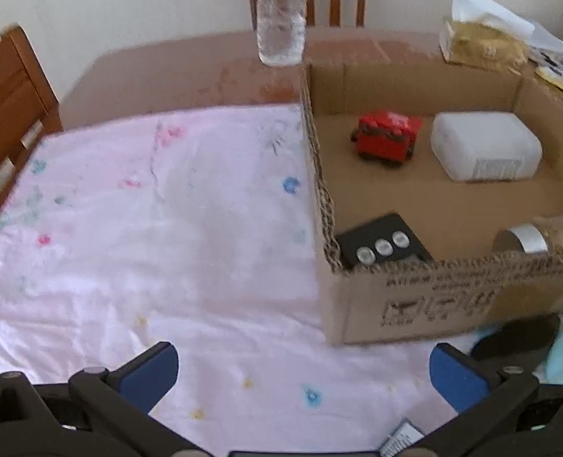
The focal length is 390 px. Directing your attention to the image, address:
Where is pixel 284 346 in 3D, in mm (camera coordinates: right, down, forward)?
(1, 70, 224)

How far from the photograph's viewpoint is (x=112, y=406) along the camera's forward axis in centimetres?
7.4

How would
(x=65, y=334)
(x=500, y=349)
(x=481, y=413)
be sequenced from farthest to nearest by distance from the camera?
(x=65, y=334) > (x=500, y=349) > (x=481, y=413)

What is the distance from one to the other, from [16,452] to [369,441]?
0.180 meters

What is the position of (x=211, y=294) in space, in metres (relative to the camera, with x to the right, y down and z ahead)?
(-0.046, 0.043, 0.247)

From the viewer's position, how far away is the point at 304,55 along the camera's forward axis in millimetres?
524

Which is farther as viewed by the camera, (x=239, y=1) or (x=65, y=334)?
(x=239, y=1)

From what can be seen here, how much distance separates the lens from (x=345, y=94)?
359mm

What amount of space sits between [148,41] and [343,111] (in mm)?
1094

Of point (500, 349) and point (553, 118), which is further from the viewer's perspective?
point (553, 118)

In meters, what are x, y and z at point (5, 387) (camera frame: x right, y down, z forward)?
(-0.070, 0.038, 0.072)

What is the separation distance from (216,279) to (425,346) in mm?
142

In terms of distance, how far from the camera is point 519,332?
20.7 centimetres

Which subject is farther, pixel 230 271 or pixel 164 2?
pixel 164 2

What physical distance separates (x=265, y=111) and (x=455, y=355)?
339mm

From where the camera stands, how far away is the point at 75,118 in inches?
17.42

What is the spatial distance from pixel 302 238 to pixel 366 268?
11.7 centimetres

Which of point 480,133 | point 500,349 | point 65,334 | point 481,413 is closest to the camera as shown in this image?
point 481,413

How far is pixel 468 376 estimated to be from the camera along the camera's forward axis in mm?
99

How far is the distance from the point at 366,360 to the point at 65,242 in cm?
25.0

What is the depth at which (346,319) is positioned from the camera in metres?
0.193

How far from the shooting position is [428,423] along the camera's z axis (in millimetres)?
185

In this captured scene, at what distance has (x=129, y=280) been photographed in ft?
0.840
